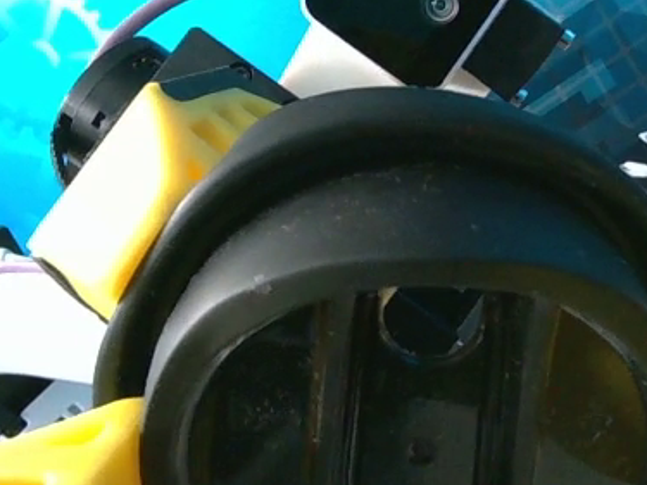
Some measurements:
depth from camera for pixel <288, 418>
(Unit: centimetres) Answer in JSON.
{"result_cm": 8.5}
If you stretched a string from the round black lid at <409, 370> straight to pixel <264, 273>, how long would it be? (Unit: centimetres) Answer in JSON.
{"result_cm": 2.1}
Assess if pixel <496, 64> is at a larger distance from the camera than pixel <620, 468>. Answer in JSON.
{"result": true}
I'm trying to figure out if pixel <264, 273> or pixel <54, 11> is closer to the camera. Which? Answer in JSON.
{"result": "pixel <264, 273>"}
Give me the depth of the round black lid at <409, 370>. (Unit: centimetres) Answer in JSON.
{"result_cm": 8.0}
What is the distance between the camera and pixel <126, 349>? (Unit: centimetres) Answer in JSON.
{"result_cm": 9.4}
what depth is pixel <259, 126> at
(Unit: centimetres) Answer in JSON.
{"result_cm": 8.3}
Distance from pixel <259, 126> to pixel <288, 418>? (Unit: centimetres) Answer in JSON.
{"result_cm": 3.6}
